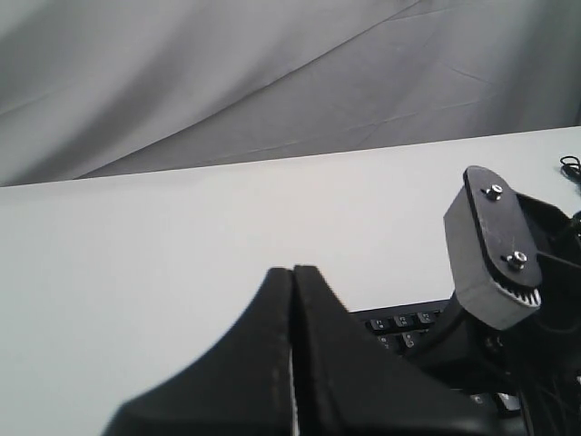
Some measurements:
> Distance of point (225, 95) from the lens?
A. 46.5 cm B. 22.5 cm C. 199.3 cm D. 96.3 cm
D.
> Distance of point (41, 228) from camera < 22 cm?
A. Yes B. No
B.
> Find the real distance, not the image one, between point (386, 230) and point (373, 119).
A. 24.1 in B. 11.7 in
A.
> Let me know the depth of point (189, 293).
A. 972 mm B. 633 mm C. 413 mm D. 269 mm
C.
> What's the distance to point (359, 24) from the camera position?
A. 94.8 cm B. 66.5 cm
A.
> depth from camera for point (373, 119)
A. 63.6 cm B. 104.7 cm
B.
